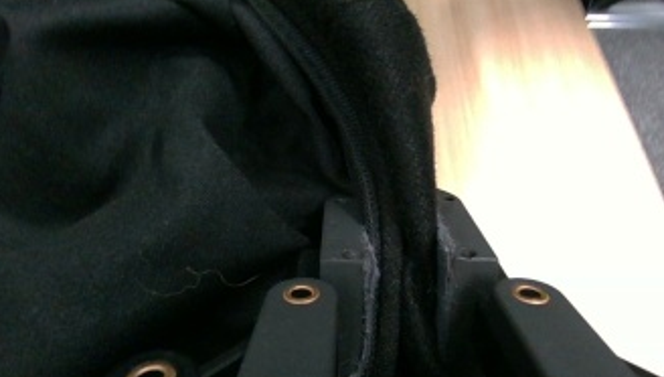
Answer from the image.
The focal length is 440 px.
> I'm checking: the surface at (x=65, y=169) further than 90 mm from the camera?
yep
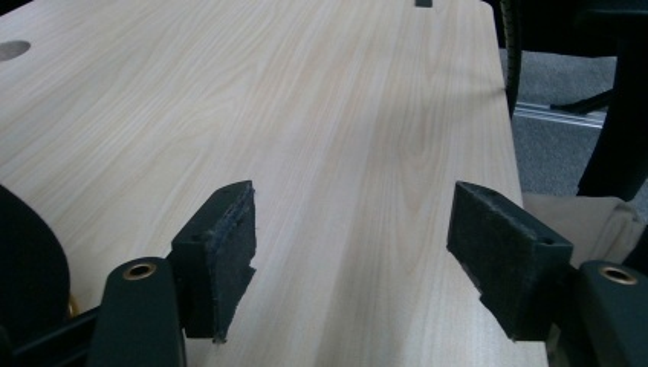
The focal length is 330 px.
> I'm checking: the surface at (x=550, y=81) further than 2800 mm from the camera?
nope
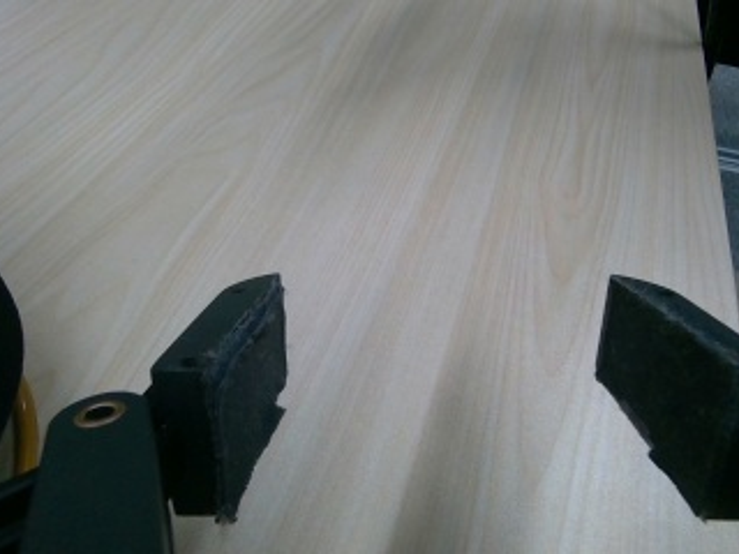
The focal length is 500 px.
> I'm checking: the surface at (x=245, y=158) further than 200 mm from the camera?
yep
